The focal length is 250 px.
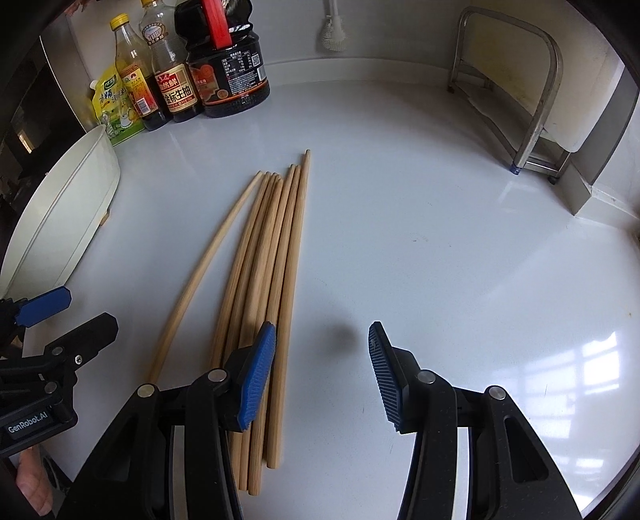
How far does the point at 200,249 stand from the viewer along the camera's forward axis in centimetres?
17.0

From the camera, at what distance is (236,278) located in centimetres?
15.0

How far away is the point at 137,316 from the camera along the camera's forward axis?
0.146 meters

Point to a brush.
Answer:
[332,28]

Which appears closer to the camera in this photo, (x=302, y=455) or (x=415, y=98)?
(x=302, y=455)

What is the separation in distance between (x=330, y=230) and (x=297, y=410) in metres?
0.115

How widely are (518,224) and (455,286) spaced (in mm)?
98

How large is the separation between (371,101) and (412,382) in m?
0.317

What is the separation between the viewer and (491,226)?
16.0 centimetres

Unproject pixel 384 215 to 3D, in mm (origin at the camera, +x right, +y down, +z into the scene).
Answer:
(46, -32, 170)

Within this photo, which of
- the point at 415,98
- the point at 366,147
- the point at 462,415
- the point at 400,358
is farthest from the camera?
the point at 415,98

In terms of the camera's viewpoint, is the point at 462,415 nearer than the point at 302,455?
Yes

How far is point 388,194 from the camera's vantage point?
0.180 meters

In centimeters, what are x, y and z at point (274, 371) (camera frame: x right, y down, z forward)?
(-2.5, 6.0, 12.2)

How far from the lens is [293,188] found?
18.5 cm

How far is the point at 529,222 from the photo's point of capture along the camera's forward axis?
159 mm

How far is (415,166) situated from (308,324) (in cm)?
16.1

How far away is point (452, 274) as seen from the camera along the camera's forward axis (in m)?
0.144
